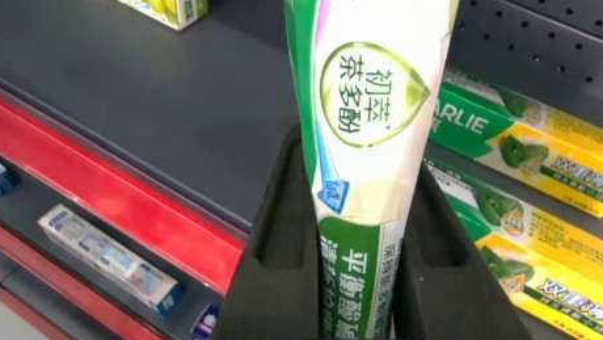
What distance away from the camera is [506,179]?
30.9 cm

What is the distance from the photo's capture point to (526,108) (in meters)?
0.284

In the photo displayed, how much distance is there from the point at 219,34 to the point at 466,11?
231 mm

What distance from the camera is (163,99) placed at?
0.315 metres

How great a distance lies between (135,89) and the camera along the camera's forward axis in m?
0.318

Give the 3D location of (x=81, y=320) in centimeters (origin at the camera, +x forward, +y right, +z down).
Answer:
(102.6, -51.0, 35.0)

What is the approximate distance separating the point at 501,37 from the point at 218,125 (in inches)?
11.04

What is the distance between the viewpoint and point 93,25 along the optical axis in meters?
0.356

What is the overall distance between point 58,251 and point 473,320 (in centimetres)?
73.6

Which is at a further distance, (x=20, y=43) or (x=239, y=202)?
(x=20, y=43)

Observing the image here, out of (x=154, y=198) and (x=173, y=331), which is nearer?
(x=154, y=198)

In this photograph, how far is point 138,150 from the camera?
28.5 cm

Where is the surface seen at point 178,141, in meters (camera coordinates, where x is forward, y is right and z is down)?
(0.293, -0.083, -0.020)

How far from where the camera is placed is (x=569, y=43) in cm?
36.9

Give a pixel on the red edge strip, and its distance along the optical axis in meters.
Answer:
(96, 163), 0.279 meters

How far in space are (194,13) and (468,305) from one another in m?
0.358

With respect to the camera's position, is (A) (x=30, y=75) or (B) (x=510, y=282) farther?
(A) (x=30, y=75)

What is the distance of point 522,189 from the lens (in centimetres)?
30.6
